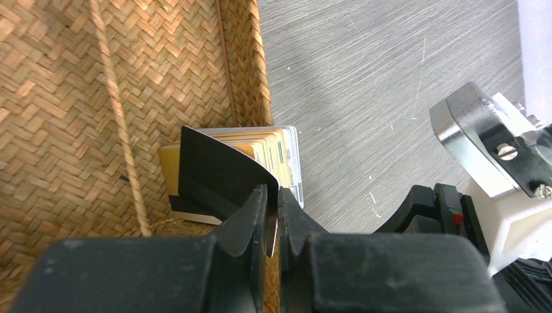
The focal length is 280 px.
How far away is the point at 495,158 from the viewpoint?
102 millimetres

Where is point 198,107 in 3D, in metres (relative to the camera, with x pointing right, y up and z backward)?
(-0.058, 0.037, -0.212)

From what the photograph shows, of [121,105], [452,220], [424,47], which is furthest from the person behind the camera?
[424,47]

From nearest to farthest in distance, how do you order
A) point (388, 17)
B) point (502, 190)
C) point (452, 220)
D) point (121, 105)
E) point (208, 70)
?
point (502, 190) → point (452, 220) → point (121, 105) → point (208, 70) → point (388, 17)

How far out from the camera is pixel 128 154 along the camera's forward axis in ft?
0.62

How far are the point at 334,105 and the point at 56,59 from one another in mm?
219

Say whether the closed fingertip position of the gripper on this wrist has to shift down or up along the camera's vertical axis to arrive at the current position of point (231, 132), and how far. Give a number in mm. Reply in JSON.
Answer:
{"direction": "up", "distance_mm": 35}

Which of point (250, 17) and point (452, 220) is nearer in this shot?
point (452, 220)

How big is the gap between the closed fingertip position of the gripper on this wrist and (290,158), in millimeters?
41

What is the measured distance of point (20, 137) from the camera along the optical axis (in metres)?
0.16

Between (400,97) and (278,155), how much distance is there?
0.21 meters

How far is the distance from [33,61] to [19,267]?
0.12m

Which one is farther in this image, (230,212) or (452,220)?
(230,212)

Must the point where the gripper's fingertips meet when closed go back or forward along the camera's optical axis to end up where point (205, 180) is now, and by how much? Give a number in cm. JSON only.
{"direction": "forward", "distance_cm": 2.4}

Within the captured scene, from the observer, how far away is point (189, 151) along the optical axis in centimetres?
17.6

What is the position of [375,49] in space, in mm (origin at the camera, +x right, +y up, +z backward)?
(105, 113, -294)

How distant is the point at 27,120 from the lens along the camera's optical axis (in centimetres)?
16.4

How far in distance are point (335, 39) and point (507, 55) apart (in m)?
0.34

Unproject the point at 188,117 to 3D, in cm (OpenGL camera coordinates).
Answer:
(-6.5, 3.0, -20.9)

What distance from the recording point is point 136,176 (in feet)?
0.64

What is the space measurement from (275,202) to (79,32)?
0.16m

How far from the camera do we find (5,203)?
6.48 inches

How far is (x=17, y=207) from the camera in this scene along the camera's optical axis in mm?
168

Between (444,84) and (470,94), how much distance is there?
0.947 feet

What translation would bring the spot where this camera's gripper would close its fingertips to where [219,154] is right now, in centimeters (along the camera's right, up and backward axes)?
(-3.0, 2.0, -1.2)

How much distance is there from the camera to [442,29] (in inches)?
13.55

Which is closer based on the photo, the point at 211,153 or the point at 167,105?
the point at 211,153
